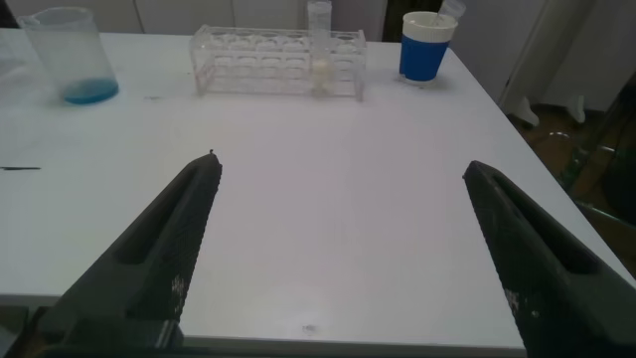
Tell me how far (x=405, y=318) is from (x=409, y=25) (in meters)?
0.40

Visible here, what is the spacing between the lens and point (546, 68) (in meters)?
1.58

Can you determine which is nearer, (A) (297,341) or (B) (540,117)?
(A) (297,341)

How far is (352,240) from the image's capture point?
0.28 meters

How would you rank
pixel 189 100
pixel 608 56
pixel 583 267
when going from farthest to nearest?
1. pixel 608 56
2. pixel 189 100
3. pixel 583 267

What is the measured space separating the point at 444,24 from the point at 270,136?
0.998 ft

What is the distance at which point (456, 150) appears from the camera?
1.246 ft

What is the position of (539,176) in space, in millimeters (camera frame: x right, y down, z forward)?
(245, -7, 350)

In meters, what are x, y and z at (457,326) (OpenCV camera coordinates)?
(0.099, 0.100, 0.223)

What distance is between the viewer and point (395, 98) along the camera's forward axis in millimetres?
471

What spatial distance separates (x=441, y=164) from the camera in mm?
360

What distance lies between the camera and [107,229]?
0.28 m

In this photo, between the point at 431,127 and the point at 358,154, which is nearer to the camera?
the point at 358,154

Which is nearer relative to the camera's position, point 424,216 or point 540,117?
point 424,216

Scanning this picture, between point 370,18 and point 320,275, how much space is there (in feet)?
3.68

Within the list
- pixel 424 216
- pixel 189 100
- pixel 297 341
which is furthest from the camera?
pixel 189 100

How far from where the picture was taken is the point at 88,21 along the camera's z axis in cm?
39.5

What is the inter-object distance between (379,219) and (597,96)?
2.05 m

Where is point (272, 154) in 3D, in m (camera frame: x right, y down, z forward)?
(-0.048, -0.031, 0.366)

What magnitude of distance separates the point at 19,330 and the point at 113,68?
0.43 meters

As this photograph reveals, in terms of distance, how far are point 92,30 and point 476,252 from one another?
0.51m

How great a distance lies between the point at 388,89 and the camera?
1.622 feet

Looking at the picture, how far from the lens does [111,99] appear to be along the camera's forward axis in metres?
0.45
